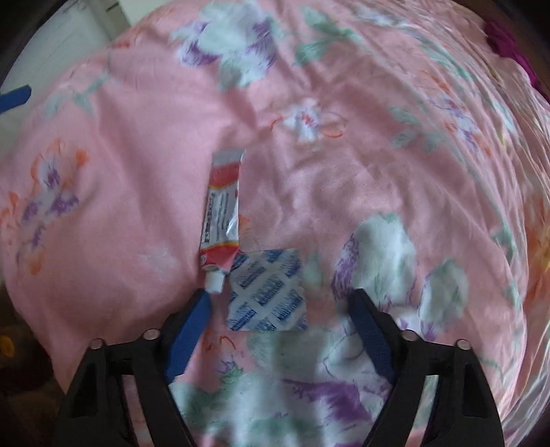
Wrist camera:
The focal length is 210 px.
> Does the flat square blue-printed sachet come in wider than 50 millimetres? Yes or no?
No.
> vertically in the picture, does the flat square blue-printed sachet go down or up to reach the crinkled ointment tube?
Up.
